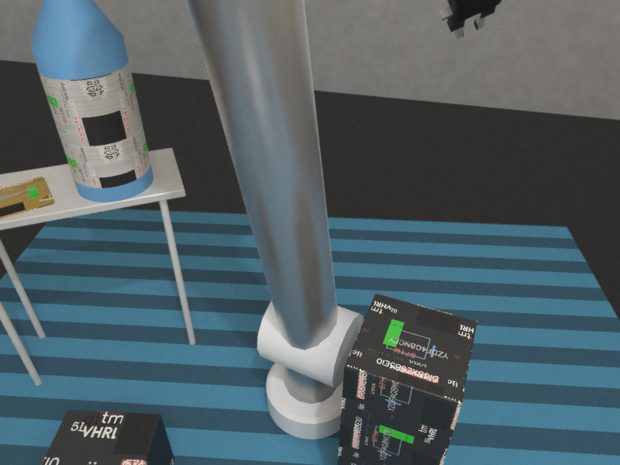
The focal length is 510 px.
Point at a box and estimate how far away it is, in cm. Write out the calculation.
Location: (404, 384)
Endpoints: (344, 376), (462, 398)
Size in pixels = sqrt((462 - 344)**2 + (398 - 376)**2) = 120 px
Actual size ~ 7.6 cm
Distance from the camera = focal length * actual size / size in pixels = 510 * 7.6 / 120 = 32.3 cm
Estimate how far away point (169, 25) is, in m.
3.502
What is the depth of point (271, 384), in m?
0.512
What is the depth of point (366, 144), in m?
2.886
